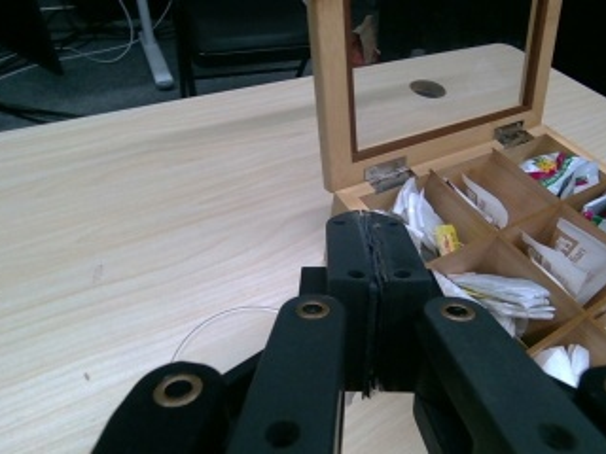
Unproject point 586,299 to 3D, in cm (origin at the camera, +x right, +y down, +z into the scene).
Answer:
(20.5, 5.3, 28.4)

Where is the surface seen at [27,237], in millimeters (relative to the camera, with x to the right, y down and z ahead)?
(-221, 8, 343)

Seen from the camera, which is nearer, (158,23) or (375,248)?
(375,248)

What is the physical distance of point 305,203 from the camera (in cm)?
38.6

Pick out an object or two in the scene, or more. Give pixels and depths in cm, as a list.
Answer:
- box [495,243]: 26.9 cm

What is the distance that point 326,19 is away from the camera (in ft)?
0.79

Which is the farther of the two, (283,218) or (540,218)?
(283,218)

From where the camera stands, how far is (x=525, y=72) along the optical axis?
345 mm

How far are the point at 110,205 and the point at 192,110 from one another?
0.17 m

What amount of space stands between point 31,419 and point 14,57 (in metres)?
2.11

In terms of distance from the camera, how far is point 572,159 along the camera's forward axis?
339 mm

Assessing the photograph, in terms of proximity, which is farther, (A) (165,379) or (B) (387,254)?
(B) (387,254)

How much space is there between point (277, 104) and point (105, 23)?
206.8cm

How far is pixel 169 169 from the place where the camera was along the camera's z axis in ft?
1.35

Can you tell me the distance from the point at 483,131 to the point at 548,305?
0.16 m

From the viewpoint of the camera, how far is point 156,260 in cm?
33.3

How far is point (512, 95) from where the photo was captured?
13.75 inches

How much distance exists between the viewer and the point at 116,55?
6.406 ft
